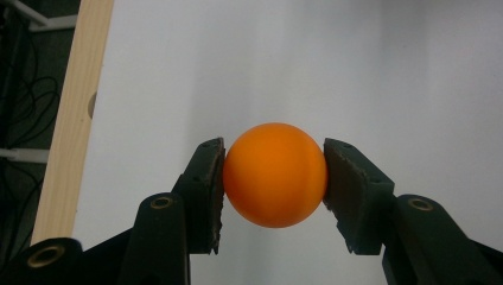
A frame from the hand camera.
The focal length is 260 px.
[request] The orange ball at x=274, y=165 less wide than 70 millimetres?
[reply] yes
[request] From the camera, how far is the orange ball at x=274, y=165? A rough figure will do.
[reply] The camera is 8 centimetres from the orange ball at x=274, y=165.
